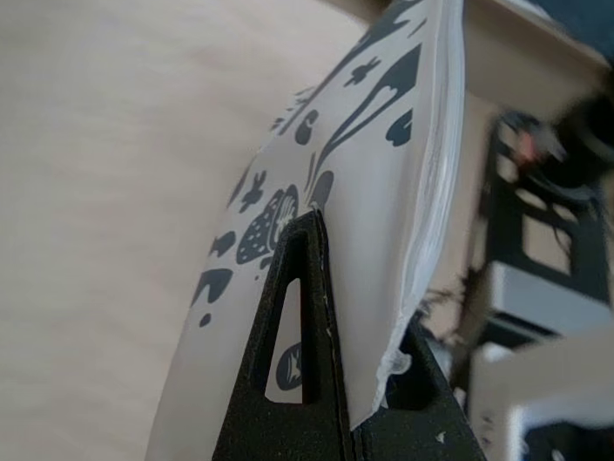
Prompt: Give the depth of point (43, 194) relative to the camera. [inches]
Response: Approximately 9.8 inches

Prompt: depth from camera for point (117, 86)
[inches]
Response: Approximately 11.4 inches

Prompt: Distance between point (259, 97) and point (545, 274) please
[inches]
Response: Approximately 15.2 inches

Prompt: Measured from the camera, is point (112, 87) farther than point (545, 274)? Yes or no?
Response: No

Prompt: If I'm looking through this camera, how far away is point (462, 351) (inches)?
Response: Approximately 21.6 inches

